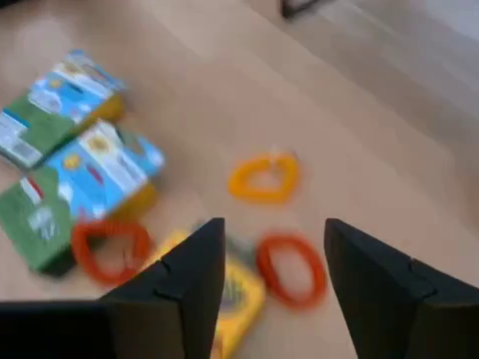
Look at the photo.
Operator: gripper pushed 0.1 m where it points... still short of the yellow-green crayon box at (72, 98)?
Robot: Yes.
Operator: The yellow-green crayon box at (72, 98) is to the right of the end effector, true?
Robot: No.
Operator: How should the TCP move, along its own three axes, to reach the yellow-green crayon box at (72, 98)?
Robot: Left by 0.164 m / up by 0.022 m / forward by 0.190 m.
